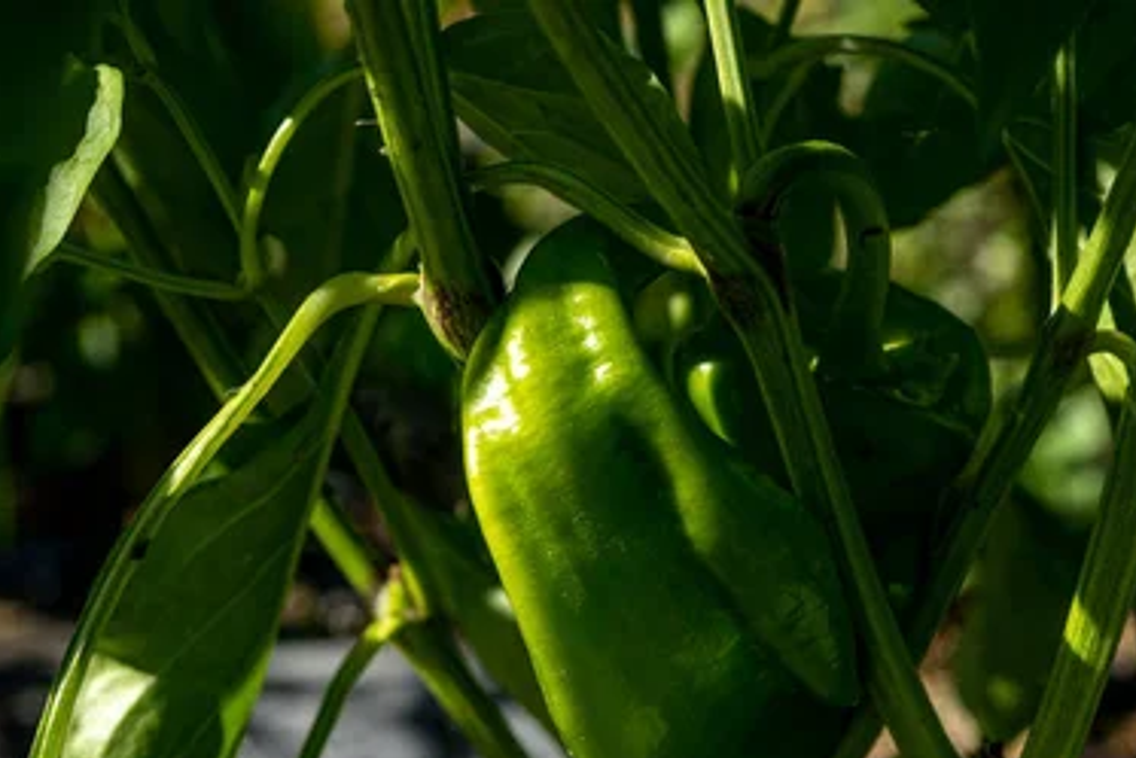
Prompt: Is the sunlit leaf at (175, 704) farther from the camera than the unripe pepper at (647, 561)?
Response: Yes.

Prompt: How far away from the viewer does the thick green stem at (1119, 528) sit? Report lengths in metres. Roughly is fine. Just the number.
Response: 0.53

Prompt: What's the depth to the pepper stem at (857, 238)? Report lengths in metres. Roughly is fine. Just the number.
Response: 0.56

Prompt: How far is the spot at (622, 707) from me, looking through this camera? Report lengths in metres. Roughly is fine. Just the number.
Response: 0.53

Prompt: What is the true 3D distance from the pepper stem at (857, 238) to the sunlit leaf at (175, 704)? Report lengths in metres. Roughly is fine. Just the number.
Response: 0.16

